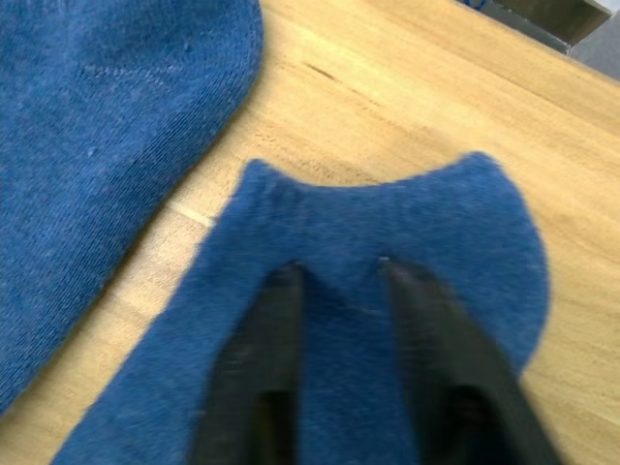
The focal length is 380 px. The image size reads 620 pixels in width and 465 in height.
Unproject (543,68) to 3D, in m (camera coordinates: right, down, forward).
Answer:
(0.078, -0.053, 0.124)

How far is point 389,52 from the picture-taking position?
12.2 centimetres

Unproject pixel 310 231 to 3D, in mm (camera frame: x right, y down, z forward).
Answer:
(0, 0, 100)

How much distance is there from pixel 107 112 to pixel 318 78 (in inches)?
2.48

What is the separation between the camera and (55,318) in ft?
0.32

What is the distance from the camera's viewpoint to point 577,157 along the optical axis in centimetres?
12.0

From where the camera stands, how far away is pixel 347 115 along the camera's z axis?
0.389ft

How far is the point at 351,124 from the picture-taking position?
118mm

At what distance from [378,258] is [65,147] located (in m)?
0.09

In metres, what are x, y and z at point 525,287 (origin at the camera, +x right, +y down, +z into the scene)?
(0.057, 0.015, 0.099)

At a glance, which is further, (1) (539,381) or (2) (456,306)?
(1) (539,381)

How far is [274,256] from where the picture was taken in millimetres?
98

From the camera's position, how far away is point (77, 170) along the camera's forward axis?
0.334ft

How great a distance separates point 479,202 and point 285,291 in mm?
57

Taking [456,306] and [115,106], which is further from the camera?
[115,106]

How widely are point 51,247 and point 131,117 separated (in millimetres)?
41

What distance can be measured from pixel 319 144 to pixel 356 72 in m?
0.03

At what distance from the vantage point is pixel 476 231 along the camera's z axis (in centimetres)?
9.9

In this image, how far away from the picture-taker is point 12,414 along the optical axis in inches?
3.93

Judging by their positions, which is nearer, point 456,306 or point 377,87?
point 456,306

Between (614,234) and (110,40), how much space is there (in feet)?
0.53
